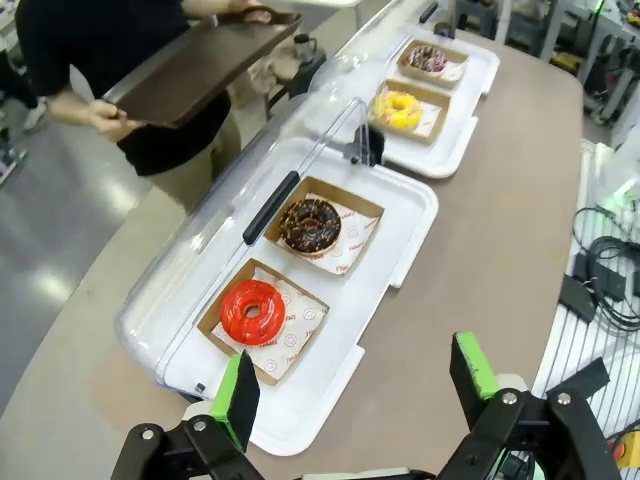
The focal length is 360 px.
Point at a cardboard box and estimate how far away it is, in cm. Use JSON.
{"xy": [425, 95], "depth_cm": 67.2}
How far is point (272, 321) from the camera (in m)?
0.473
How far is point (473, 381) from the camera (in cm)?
10.5
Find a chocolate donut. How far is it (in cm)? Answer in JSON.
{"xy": [310, 227], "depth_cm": 54.1}
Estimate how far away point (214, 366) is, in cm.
47.3
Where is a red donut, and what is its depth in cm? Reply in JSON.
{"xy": [256, 330], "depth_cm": 46.6}
